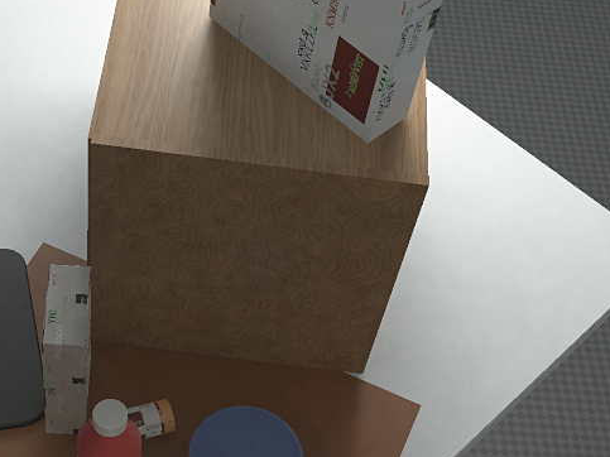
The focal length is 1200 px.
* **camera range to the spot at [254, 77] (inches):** 42.6
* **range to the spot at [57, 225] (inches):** 52.3
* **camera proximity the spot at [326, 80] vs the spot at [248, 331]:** spot at [326, 80]
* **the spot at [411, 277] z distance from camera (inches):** 53.4
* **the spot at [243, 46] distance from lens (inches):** 43.6
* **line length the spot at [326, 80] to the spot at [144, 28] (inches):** 7.2
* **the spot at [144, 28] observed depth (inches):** 43.4
